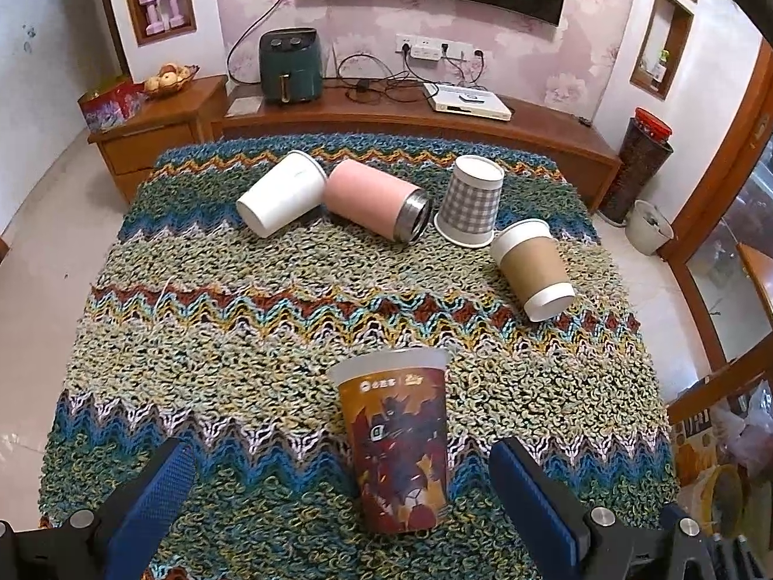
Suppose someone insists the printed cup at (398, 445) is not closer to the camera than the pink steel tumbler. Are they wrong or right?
wrong
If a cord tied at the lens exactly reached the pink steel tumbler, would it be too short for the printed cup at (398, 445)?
no
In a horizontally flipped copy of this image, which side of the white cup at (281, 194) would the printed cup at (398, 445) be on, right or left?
left
